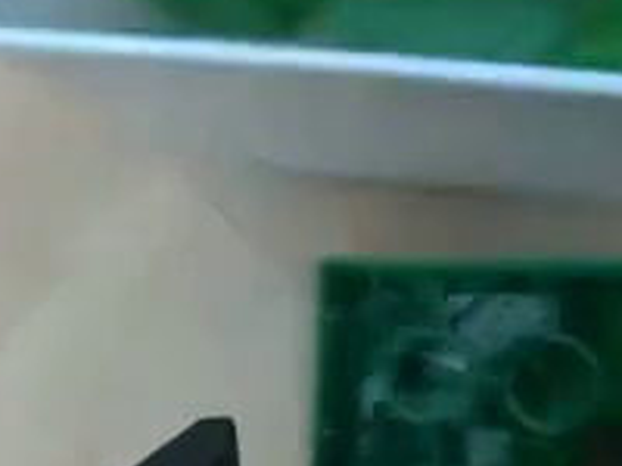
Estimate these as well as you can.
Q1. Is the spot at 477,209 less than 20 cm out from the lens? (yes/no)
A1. yes

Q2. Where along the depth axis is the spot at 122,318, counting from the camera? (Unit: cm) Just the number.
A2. 16.9

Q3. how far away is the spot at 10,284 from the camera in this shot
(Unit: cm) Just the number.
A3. 17.6

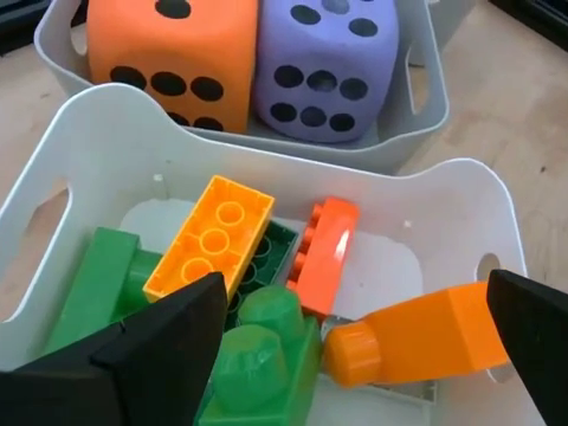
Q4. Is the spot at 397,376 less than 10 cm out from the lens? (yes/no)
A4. no

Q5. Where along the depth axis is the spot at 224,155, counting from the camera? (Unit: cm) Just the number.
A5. 19.6

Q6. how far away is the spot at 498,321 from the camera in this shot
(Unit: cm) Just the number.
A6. 9.6

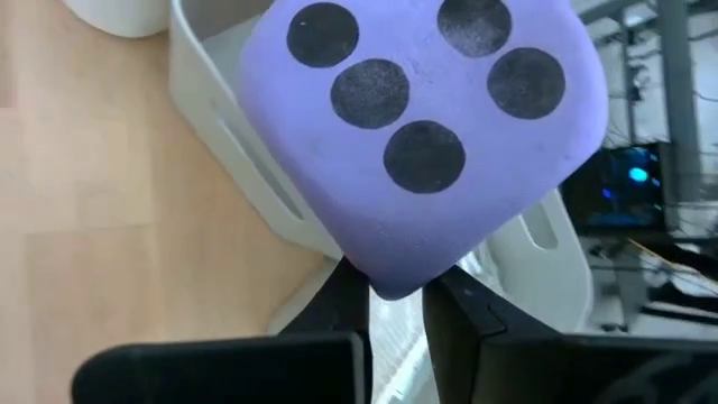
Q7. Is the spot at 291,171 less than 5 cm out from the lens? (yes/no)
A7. no

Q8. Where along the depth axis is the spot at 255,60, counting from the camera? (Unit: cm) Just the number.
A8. 8.3

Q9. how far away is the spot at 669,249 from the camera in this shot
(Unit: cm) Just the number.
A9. 203.5

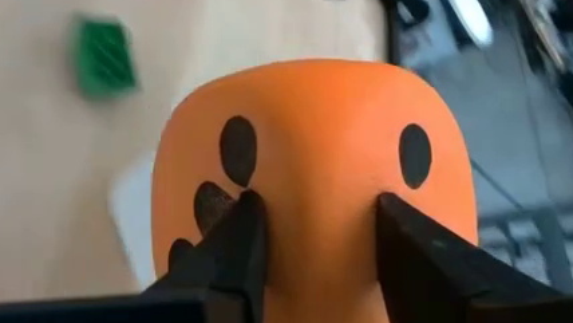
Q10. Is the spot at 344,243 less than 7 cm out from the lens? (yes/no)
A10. no

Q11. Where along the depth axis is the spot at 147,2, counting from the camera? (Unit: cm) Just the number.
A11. 33.0

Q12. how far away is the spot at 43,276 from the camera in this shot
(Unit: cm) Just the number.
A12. 23.5

